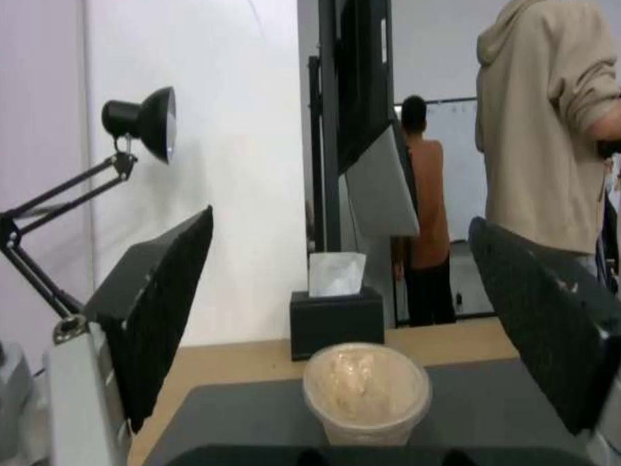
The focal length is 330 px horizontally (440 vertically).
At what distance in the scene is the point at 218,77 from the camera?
2.778 feet

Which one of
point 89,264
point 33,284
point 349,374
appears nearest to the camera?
point 349,374

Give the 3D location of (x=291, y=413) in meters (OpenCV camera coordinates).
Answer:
(-0.030, 0.214, 0.530)

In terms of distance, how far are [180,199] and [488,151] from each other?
1.158m

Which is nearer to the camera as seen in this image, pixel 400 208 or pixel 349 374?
pixel 349 374

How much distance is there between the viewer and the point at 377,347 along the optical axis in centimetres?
51.3

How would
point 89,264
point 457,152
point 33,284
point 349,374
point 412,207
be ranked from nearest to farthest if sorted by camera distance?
point 349,374 → point 33,284 → point 89,264 → point 412,207 → point 457,152

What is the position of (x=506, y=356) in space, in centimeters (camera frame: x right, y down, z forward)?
(40.9, 19.4, 68.9)

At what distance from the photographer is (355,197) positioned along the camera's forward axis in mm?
2138

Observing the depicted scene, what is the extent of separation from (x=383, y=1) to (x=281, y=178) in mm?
430

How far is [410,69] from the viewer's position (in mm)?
3073

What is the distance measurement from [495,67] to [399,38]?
205.9 cm

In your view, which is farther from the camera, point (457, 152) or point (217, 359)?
point (457, 152)

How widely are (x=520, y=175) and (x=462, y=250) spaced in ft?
6.137

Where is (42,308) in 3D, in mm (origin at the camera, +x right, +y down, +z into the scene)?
(-626, 132, 778)

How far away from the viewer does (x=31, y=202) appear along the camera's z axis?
62.8 cm

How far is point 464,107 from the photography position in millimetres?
2893

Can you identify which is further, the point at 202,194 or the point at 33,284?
the point at 202,194

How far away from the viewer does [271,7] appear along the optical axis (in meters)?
0.847

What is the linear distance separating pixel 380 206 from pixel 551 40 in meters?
1.095

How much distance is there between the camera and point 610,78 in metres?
0.955

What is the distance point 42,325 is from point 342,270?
2.306ft

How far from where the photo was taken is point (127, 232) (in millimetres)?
849
